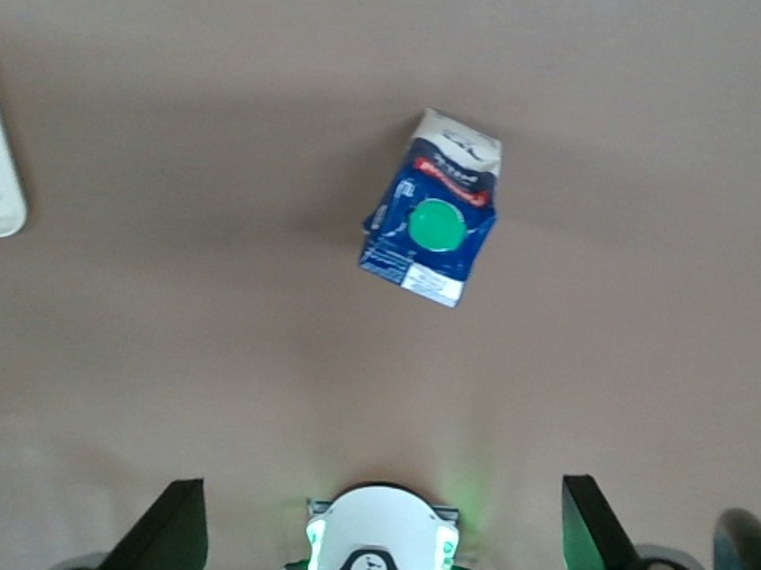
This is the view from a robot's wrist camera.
Aligning the claw with the dark blue milk carton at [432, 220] in the gripper frame takes 0.7 inches to the right and 2.5 inches up.
Along the tool axis, the dark blue milk carton sits beyond the tool tip by 9.1 inches.
